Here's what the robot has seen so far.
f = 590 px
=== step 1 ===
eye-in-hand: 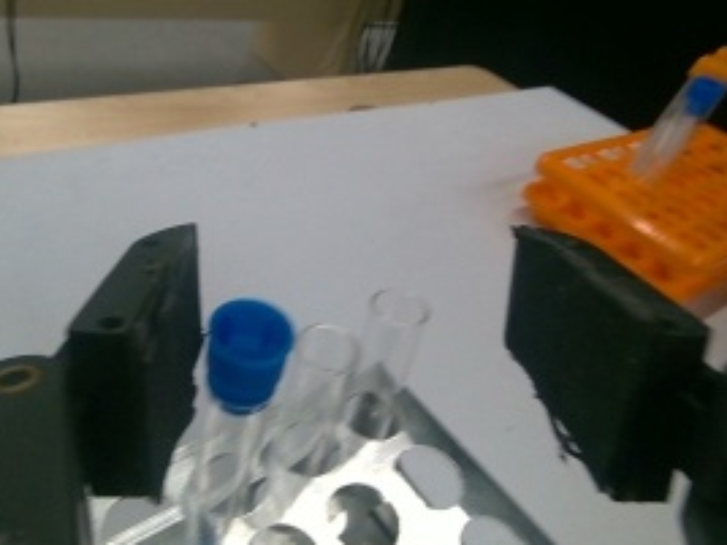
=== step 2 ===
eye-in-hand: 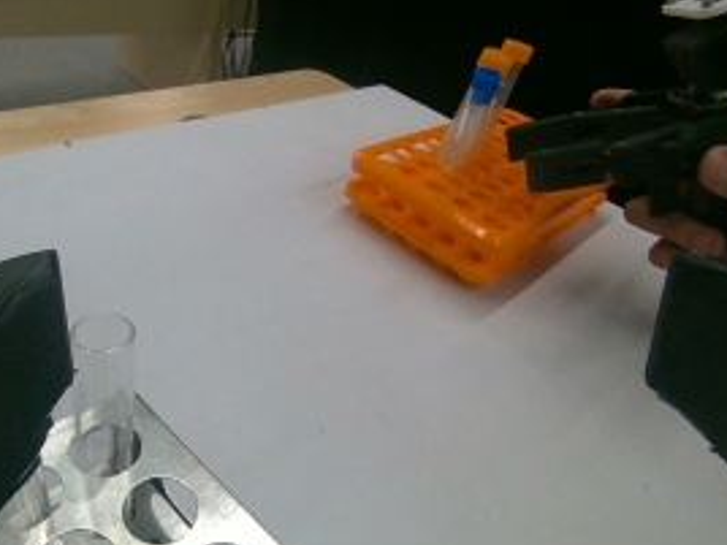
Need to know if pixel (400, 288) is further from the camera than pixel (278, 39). No
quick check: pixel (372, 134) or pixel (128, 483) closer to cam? Pixel (128, 483)
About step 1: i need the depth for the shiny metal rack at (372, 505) Approximately 0.149m
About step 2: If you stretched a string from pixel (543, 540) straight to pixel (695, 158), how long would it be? Approximately 0.207m
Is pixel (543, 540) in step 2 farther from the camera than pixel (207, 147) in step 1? No
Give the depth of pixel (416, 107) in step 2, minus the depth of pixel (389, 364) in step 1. 0.501m
